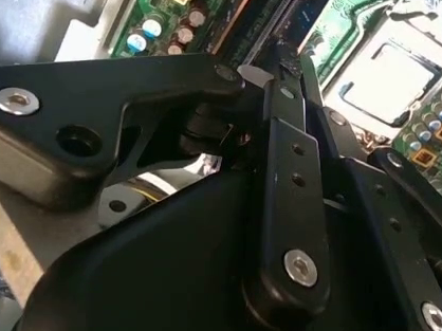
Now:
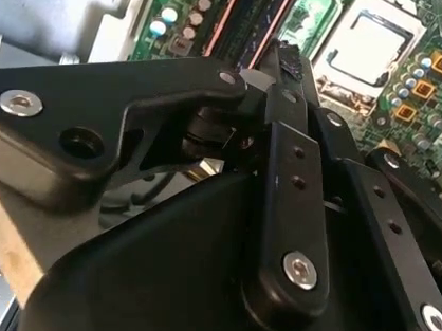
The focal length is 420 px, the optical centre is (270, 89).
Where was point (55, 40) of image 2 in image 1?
[11, 44]
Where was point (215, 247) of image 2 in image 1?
on the gripper
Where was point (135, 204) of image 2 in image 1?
hidden
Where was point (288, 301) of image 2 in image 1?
on the gripper
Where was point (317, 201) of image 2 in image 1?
on the gripper
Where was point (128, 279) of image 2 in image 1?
on the gripper
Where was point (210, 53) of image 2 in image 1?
hidden
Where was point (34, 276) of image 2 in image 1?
on the gripper
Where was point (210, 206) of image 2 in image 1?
on the gripper
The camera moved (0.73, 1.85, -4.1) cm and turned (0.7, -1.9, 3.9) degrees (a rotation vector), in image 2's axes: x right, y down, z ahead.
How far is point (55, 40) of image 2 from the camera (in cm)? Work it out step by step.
In image 1: (11, 44)
Lens distortion: small
With the camera's turn undone = (11, 44) rotated by (-0.7, 1.9, -3.9) degrees = (28, 67)
Parallax in x = 28 - 55 = -27 px
Pixels from centre = 28 - 270 = -242 px
Depth = (focal length × move right - pixels from centre × move ahead) / parallax = (420 × 0.73 - (-242) × (-4.1)) / (-27) = (306.6 - 992.2) / (-27) = -685.6 / (-27) = 25.4 cm
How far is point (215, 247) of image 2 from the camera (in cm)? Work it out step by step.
In image 1: it moves with the camera, so can't triangulate
Depth ≈ 6.8 cm
